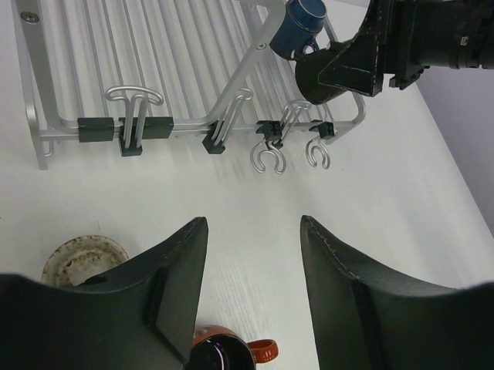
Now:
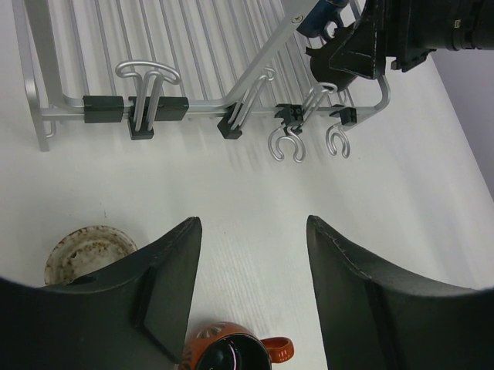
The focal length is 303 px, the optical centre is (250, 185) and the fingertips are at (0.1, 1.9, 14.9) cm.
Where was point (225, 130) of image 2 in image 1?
[209, 146]
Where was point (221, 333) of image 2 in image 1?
[207, 334]
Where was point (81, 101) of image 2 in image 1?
[76, 123]
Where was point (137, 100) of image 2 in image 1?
[125, 120]
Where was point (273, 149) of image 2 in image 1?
[255, 162]
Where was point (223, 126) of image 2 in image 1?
[207, 142]
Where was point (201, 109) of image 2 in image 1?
[185, 127]
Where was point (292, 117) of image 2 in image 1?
[271, 132]
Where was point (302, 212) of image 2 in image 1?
[286, 221]
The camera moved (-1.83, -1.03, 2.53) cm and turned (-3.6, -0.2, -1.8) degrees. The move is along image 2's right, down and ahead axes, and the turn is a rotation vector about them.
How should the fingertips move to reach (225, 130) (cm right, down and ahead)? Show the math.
Same point in image 1: (209, 146)
Lens distortion: small
With the camera's turn undone = (209, 146) rotated by (3.6, 0.2, 1.8) degrees = (211, 125)
Shift in x = 211 - 225 = -14 px
Pixels from centre = 211 - 250 = -39 px
Depth = (focal length · move right - pixels from centre · move ahead) / shift = (303 · (-1.83) - (-39) · 2.53) / (-14) = (-554.49 - (-98.67)) / (-14) = -455.82 / (-14) = 32.6 cm
Right of the camera = (x - centre x) · depth / focal length = (225 - 250) · 32.6 / 303 = -2.7 cm
Down from the camera = (y - centre y) · depth / focal length = (130 - 185) · 32.6 / 303 = -5.9 cm
From the fingertips = (right, down, depth) - fingertips = (-2.7, -5.9, 32.6) - (0.1, 1.9, 14.9) = (-2.8, -7.8, 17.7) cm
Between the fingers? no
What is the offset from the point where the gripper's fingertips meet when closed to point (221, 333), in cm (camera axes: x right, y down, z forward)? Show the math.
Same point in image 1: (207, 334)
Lens distortion: small
With the camera's turn undone = (207, 334) rotated by (3.6, 0.2, 1.8) degrees = (205, 310)
Shift in y = 310 - 333 = -23 px
Pixels from centre = 310 - 185 = 125 px
Depth = (focal length · move down - pixels from centre · move ahead) / shift = (303 · (-1.03) - 125 · 2.53) / (-23) = (-312.09 - 316.25) / (-23) = -628.34 / (-23) = 27.3 cm
Right of the camera ≈ -2.6 cm
Down from the camera ≈ 13.5 cm
From the fingertips = (right, down, depth) - fingertips = (-2.6, 13.5, 27.3) - (0.1, 1.9, 14.9) = (-2.7, 11.6, 12.4) cm
Between the fingers? no
